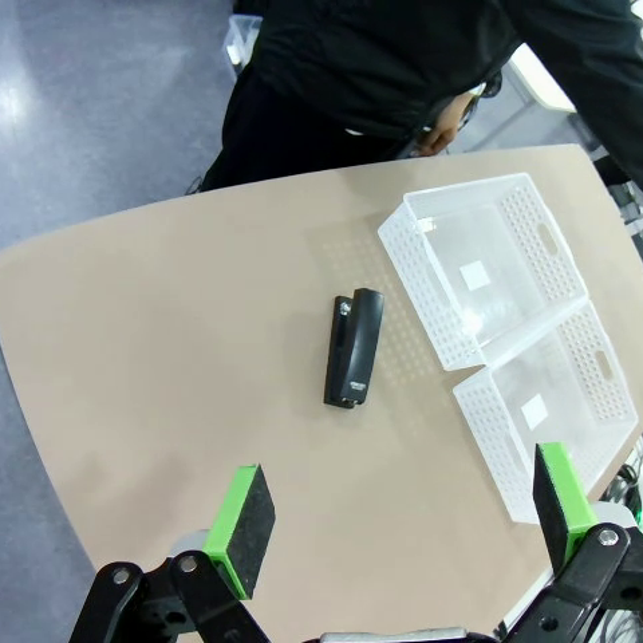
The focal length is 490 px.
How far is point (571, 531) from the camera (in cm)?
9.3
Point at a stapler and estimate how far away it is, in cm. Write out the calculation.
Position in the image: (354, 348)
Edge pixels: (347, 407), (360, 288)
Size in the image = √((360 - 347)² + (407 - 288)²) = 120 px
Physical size ≈ 11.7 cm
Distance = focal length · physical size / size in the image = 490 · 11.7 / 120 = 47.8 cm
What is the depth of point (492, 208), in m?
0.726
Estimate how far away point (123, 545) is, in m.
0.338
